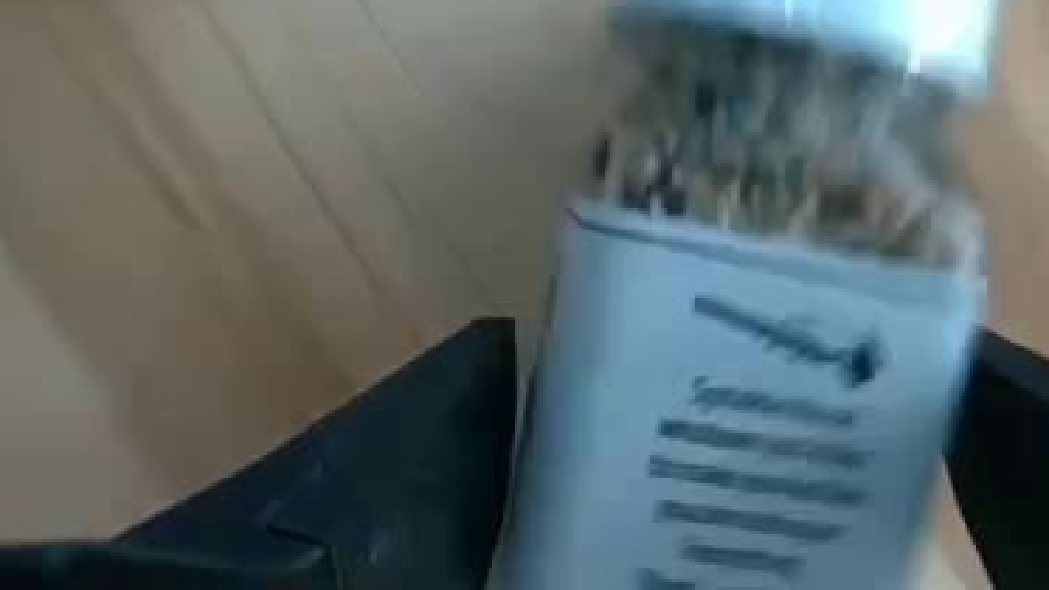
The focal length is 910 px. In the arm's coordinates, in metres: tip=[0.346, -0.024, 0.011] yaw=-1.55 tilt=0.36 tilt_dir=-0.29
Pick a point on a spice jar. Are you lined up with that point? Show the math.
Spice jar: at (769, 290)
Going straight down, the gripper lands at: (732, 357)
Error right in the image ≈ -0.003 m
Error up in the image ≈ 0.011 m
Image right, in the arm's axes = (cos(yaw), sin(yaw)) = (cos(-1.55), sin(-1.55)) = (0.021, -1.000)
Image up, in the arm's axes = (-sin(yaw), cos(yaw)) = (1.000, 0.021)
Move = error right × image right + error up × image up = -0.003 × (0.021, -1.000) + 0.011 × (1.000, 0.021) = (0.011, 0.003) m
Goal = tip + move = (0.346, -0.024) + (0.011, 0.003) = (0.357, -0.021) m
Distance to move = √(0.011² + 0.003²) = 0.011 m
Lined up (within 0.02 m)? 0.011 < 0.02, so yes
